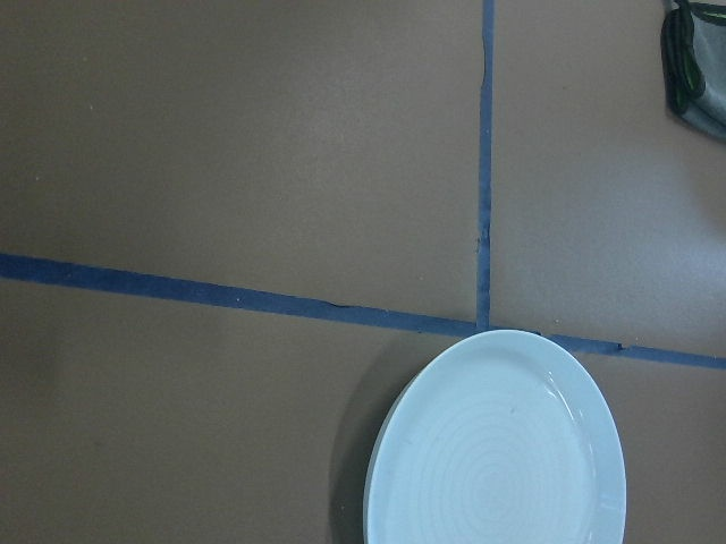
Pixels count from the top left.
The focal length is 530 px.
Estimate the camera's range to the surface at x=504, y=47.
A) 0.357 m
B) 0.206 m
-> A
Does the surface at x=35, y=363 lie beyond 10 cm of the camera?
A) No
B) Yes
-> B
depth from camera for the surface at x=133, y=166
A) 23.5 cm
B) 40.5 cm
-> A
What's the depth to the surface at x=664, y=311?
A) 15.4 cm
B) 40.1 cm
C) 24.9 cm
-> B
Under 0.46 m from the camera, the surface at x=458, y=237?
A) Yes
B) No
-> A
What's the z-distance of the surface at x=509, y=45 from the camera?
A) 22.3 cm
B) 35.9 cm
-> B
